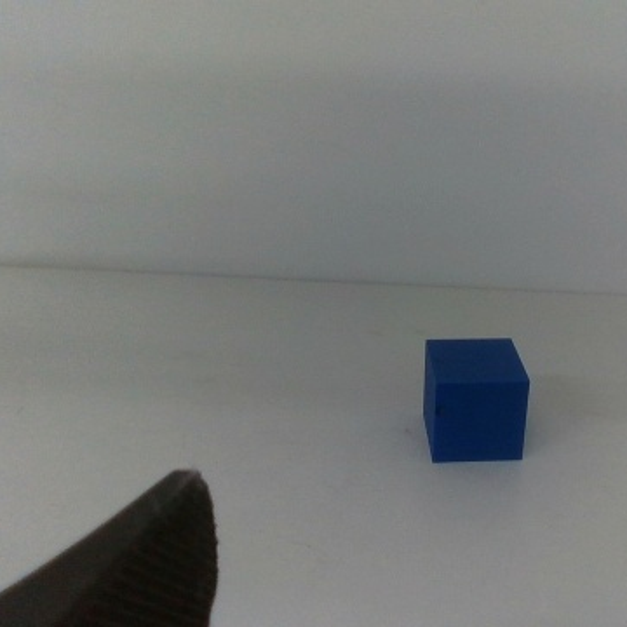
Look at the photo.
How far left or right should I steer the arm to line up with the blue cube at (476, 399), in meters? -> Roughly 0.026 m to the right.
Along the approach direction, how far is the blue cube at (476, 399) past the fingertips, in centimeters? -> 27.3 cm or so.
